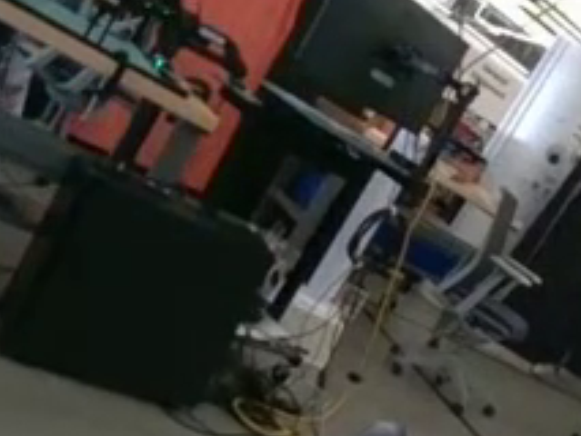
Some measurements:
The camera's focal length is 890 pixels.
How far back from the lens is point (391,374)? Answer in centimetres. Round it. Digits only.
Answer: 463
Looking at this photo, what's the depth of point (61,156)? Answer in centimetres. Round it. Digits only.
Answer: 283
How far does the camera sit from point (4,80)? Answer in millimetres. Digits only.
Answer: 2946
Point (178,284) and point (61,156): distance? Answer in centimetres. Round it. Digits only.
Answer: 50
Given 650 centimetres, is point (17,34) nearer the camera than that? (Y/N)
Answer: Y
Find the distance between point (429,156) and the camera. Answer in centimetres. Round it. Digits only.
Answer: 346
